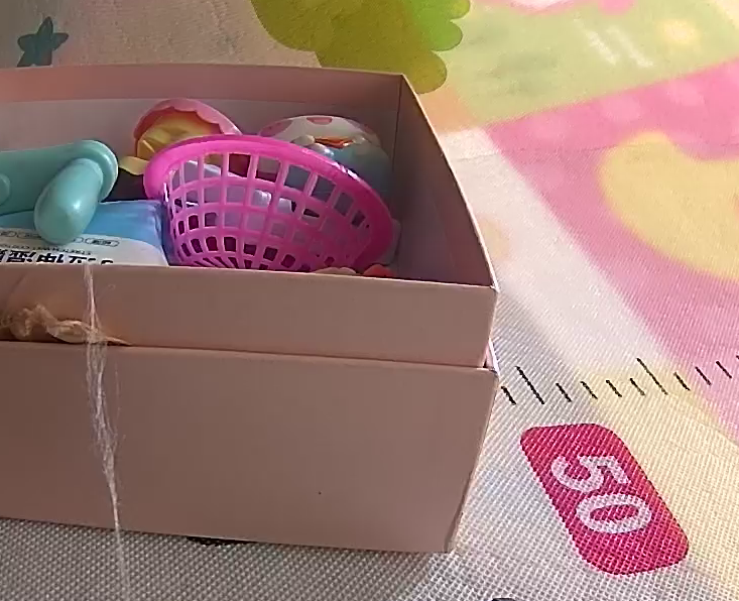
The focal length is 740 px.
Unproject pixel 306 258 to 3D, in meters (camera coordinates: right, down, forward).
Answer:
(-0.018, -0.013, 0.225)

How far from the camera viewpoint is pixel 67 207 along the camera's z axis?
189 mm

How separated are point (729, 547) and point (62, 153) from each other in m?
0.23

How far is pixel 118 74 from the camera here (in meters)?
0.30

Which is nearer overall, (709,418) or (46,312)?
(46,312)

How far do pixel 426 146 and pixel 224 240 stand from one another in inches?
2.77

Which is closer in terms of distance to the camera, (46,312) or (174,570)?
(46,312)

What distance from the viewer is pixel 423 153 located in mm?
236

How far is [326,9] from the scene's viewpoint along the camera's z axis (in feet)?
1.52

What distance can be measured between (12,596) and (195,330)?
74 mm

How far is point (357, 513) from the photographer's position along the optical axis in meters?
0.16

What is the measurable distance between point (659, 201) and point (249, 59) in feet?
0.87

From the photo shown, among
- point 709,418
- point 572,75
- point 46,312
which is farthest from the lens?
point 572,75

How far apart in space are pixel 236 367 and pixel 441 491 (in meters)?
0.05

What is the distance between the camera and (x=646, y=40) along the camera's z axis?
43.1 centimetres

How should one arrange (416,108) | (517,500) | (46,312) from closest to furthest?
(46,312), (517,500), (416,108)

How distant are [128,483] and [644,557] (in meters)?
0.13

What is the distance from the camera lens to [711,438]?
22.5 centimetres

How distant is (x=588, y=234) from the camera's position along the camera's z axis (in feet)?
1.08

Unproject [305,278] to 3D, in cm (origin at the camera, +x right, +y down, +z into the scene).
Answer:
(-1.1, -0.4, 13.5)

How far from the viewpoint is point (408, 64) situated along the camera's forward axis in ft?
1.45

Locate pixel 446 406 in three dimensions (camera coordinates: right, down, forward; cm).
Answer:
(1.5, 2.1, 14.8)

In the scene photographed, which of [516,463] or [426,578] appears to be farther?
[516,463]
